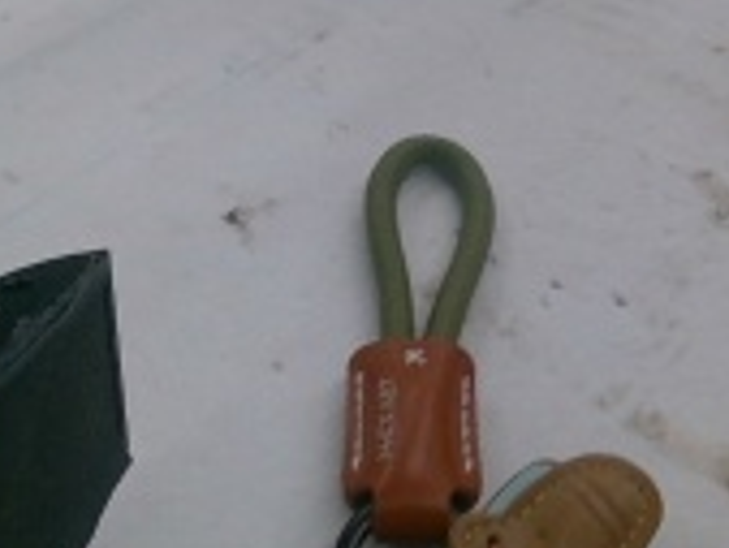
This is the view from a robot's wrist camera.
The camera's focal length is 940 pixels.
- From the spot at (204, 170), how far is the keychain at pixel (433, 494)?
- Approx. 10.7 centimeters.
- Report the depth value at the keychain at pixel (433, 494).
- Approx. 15.6 centimeters.
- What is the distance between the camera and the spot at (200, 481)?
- Approx. 17.1 centimeters.
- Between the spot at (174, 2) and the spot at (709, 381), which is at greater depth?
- The spot at (174, 2).
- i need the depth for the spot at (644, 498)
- Approx. 15.2 centimeters.
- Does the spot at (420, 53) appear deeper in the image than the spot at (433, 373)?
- Yes.
